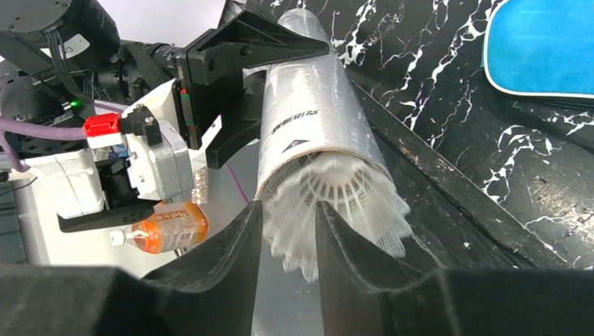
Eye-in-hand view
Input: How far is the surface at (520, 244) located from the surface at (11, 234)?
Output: Straight line: 268.6 cm.
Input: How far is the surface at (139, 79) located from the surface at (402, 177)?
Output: Straight line: 33.2 cm.
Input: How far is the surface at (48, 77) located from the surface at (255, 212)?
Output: Straight line: 24.0 cm.
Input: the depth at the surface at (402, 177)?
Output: Roughly 45.9 cm from the viewpoint.
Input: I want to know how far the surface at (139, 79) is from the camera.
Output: Looks like 27.6 cm.
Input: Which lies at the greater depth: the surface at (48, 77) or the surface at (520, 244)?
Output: Probably the surface at (520, 244).
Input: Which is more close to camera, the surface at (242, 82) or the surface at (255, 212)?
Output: It's the surface at (255, 212).
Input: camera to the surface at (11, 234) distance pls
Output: The camera is 212.3 cm from the surface at (11, 234).
